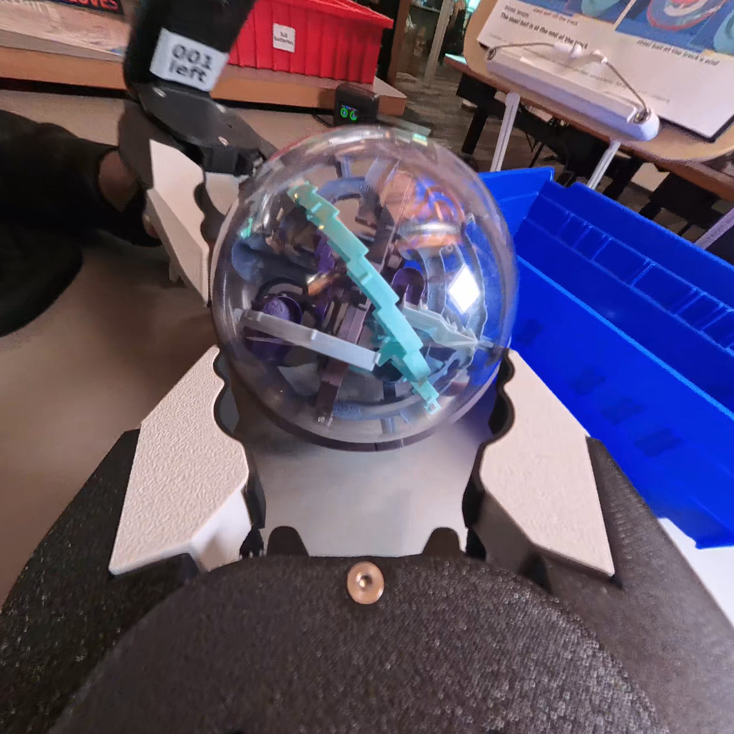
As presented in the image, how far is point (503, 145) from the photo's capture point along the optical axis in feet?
1.454

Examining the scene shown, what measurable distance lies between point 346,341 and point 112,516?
79 millimetres

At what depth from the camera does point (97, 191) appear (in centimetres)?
24.5

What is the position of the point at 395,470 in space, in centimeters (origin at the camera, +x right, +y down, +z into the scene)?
(1.8, 6.8, 20.2)

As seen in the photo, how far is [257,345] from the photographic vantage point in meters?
0.121

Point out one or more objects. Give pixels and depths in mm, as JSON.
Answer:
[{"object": "red box", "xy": [309, 39], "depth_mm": 577}, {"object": "clipboard", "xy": [576, 79], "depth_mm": 319}]

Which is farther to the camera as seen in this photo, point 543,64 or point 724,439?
point 543,64

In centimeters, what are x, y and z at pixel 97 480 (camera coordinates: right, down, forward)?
(-6.1, 2.6, 7.0)

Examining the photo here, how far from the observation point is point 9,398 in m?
0.182

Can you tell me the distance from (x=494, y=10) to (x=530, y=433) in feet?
1.721

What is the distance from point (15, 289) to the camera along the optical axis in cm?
20.8

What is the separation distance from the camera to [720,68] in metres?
0.255

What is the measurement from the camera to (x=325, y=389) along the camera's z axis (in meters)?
0.121

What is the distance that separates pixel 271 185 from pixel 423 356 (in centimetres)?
8.6

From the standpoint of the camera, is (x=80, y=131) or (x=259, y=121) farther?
(x=259, y=121)

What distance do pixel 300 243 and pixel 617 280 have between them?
354 mm

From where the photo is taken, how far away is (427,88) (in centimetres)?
450.4

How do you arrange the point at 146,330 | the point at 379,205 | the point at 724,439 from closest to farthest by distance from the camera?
the point at 379,205, the point at 724,439, the point at 146,330
